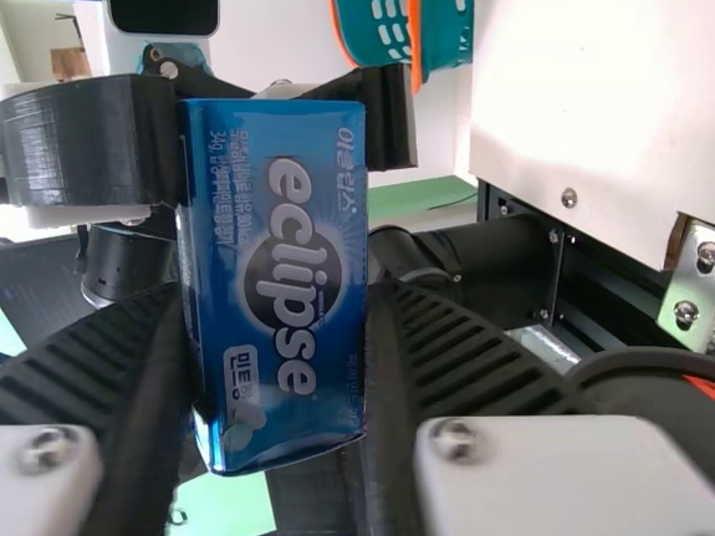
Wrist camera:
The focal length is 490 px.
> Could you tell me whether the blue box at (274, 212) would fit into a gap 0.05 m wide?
yes
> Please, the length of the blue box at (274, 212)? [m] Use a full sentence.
At its longest, the blue box at (274, 212) measures roughly 0.072 m.
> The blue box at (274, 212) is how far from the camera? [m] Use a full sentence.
From the lens, the blue box at (274, 212) is about 0.092 m away.
